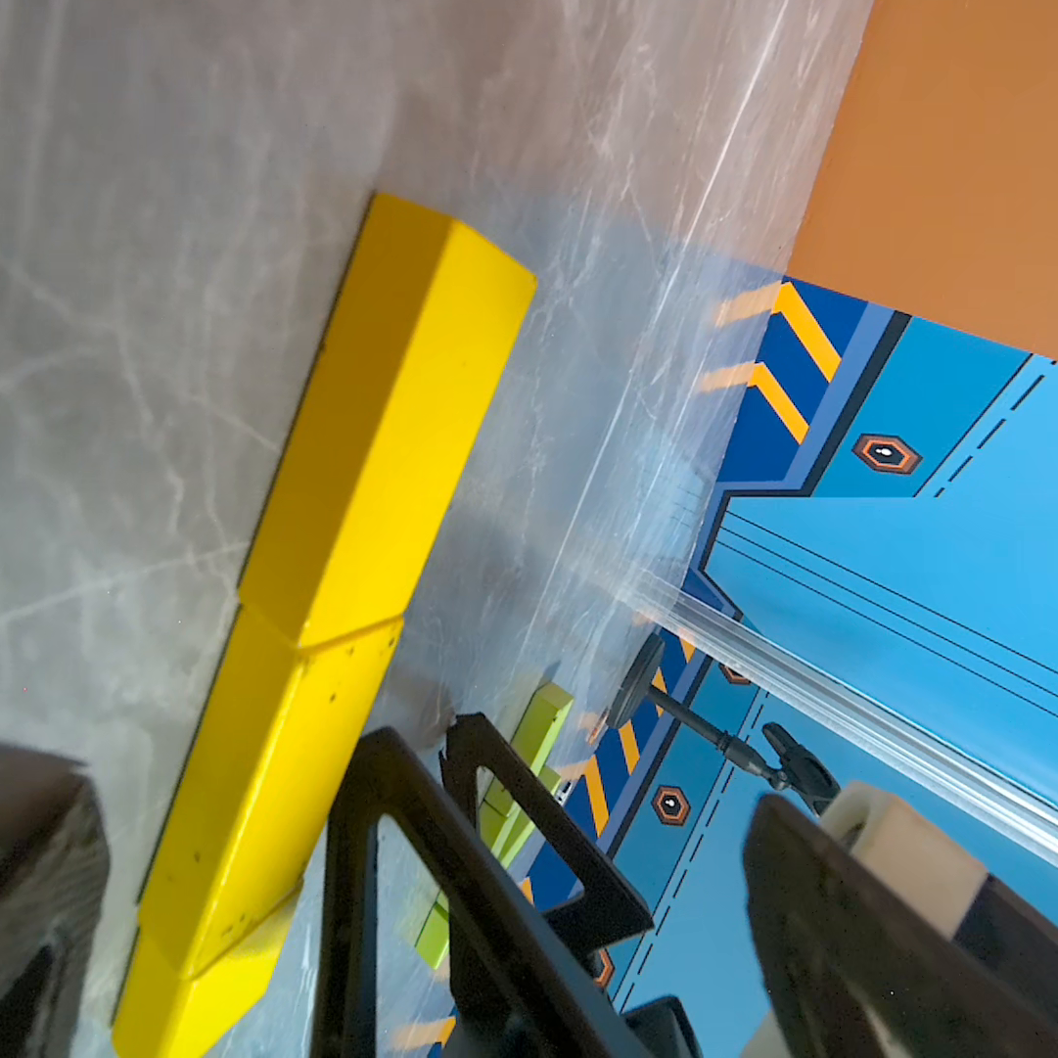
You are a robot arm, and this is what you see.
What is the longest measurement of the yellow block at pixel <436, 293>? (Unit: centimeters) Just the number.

5.9

